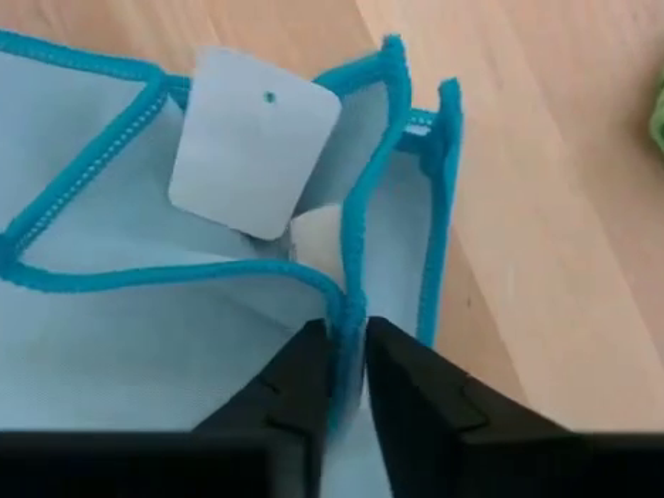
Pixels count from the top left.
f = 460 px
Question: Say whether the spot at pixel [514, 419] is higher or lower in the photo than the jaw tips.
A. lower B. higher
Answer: A

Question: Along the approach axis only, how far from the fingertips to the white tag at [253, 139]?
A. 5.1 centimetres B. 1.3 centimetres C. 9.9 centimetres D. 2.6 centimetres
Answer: D

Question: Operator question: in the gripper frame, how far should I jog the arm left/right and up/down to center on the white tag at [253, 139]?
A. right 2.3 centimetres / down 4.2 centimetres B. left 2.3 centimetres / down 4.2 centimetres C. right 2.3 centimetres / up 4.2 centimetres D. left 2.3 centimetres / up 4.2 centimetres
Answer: D

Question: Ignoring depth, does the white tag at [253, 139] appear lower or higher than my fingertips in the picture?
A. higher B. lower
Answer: A

